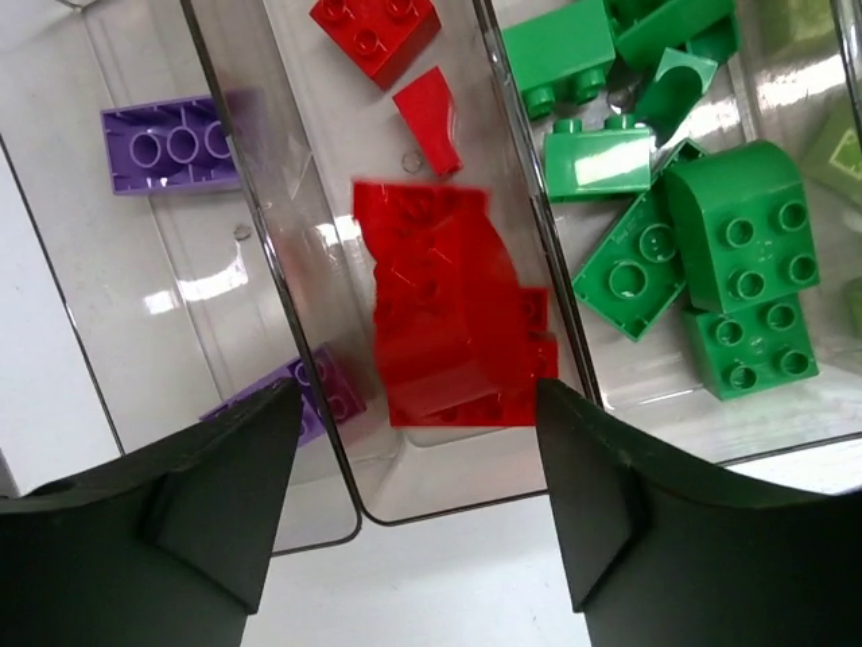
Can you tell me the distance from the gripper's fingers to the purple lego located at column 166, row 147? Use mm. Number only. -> 137
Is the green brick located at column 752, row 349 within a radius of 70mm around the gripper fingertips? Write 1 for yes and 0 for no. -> 0
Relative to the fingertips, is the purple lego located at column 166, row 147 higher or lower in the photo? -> higher
